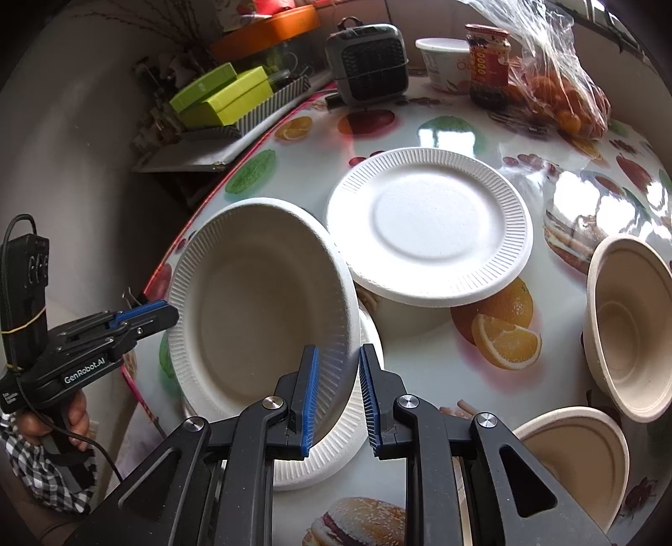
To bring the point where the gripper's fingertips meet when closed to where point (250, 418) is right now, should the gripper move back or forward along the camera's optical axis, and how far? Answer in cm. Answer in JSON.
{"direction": "back", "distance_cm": 5.9}

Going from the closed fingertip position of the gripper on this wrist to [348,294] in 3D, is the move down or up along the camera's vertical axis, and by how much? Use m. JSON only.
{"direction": "up", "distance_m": 0.032}

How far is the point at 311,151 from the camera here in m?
0.306

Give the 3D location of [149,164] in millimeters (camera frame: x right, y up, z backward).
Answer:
(-649, 425, -656)

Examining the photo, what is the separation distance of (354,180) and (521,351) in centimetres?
20.1

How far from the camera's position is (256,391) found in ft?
0.508

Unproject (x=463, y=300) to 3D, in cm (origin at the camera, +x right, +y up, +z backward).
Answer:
(8.0, -0.9, -14.8)

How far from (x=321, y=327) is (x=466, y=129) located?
0.300 m

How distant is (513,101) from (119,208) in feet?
4.095

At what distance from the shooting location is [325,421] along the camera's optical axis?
0.119 m

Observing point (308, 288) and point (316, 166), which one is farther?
point (316, 166)

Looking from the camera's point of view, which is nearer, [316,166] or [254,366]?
[254,366]

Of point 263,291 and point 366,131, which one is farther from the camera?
point 366,131

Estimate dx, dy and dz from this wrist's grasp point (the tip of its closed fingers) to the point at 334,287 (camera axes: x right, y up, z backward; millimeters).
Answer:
(-1, 36, -2)

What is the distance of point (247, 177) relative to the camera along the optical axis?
1.063 feet

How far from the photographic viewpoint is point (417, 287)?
0.163 meters

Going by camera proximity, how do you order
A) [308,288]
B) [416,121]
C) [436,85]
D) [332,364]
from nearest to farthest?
[332,364] → [308,288] → [416,121] → [436,85]

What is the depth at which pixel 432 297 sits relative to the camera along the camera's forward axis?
15.3cm

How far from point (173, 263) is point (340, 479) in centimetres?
31.2

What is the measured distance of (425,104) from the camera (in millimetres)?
301

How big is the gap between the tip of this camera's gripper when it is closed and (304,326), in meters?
0.030

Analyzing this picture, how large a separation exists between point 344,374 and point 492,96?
1.336 feet

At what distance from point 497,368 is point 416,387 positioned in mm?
57

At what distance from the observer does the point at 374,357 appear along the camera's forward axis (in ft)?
0.355

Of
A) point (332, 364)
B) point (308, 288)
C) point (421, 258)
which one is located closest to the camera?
point (332, 364)

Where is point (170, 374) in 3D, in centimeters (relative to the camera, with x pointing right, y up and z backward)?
(-17.0, -9.1, -21.7)

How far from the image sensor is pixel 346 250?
7.54 inches
